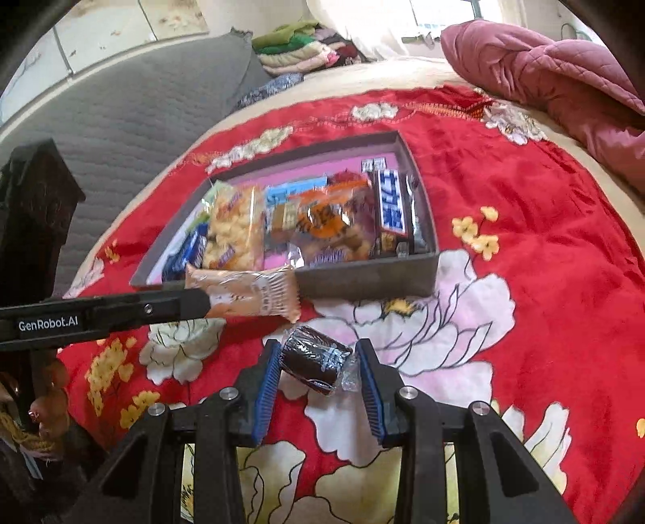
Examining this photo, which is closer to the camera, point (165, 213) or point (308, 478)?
point (308, 478)

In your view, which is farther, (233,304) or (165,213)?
(165,213)

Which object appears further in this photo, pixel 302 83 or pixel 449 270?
pixel 302 83

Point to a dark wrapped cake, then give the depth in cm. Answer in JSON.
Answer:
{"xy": [314, 358], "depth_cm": 10.4}

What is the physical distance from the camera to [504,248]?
0.492 ft

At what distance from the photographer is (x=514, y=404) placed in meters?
0.085

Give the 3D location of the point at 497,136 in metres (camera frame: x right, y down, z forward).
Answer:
(0.263, -0.215, 0.247)

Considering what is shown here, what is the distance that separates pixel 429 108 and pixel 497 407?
18.46 inches

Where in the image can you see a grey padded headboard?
(121, 116)

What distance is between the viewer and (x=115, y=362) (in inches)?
7.32

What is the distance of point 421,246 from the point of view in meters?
0.149

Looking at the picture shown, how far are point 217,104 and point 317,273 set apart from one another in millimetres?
1257

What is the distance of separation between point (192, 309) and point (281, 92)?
4.321ft

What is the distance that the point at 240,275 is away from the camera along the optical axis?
145 mm

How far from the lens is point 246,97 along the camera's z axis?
3.233 feet

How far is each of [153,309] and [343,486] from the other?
13.2 centimetres

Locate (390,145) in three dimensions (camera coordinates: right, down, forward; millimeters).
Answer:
(91, -176, 275)

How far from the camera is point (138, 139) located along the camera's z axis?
0.580 m

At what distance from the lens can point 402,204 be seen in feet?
0.506
